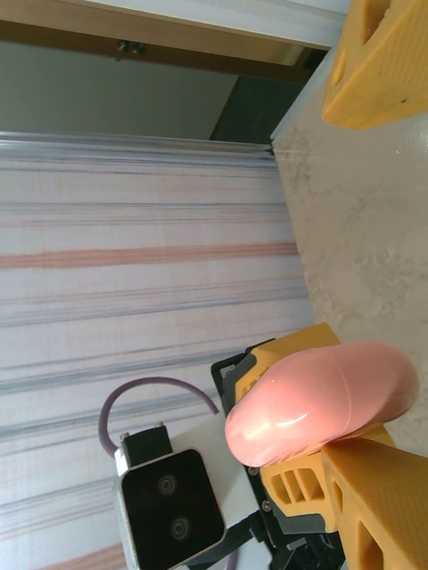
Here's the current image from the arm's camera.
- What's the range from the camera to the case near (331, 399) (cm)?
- About 8.0 cm.
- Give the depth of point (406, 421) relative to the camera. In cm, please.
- 53.6 cm, roughly.
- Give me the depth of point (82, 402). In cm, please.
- Estimated at 62.8 cm.
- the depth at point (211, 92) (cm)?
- Somewhere near 281.9 cm.
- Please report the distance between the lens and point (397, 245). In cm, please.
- 52.6 cm.
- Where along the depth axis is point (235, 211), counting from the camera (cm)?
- Maybe 83.3 cm.
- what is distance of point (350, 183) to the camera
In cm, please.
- Maybe 60.5 cm.
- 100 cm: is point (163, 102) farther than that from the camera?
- Yes
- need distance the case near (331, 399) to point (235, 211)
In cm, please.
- Straight line: 78.1 cm.
